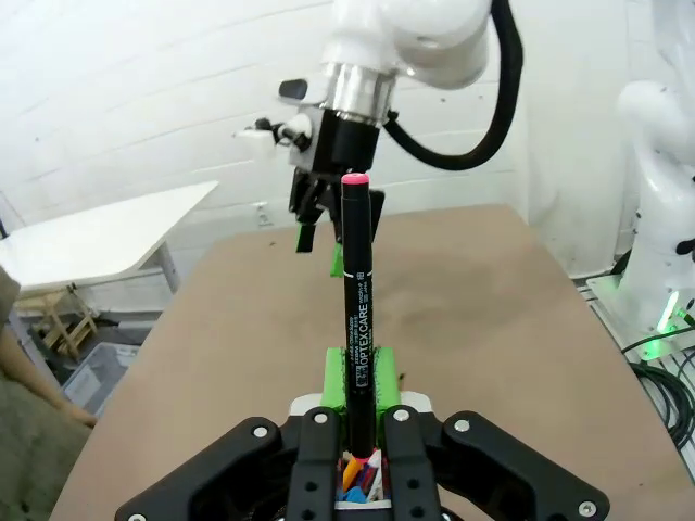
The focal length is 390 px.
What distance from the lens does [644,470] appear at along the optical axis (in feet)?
0.729

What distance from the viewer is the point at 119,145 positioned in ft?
4.792

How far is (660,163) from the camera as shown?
425 mm

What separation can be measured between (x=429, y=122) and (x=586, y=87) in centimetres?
67.1

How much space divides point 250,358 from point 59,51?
5.815ft

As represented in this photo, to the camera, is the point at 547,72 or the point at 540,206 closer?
the point at 547,72

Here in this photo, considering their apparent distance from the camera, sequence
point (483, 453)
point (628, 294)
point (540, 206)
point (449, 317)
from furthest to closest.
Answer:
point (540, 206) > point (628, 294) > point (449, 317) > point (483, 453)

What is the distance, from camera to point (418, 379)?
36.0 cm

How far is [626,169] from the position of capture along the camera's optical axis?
4.597 feet

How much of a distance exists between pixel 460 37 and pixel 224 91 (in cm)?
129.4

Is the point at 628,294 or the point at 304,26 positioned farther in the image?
the point at 304,26

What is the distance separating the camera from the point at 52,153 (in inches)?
58.20

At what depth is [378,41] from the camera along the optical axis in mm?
319

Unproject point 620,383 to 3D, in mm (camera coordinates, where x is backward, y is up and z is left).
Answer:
(-301, -113, -262)

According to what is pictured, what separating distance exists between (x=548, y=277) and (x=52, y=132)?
2028mm

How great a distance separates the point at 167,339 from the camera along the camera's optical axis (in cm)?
45.8

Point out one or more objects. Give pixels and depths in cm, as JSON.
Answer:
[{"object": "pen", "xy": [355, 272], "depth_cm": 11.8}]

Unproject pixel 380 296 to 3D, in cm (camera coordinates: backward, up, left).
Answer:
(-47.8, -3.8, -4.1)
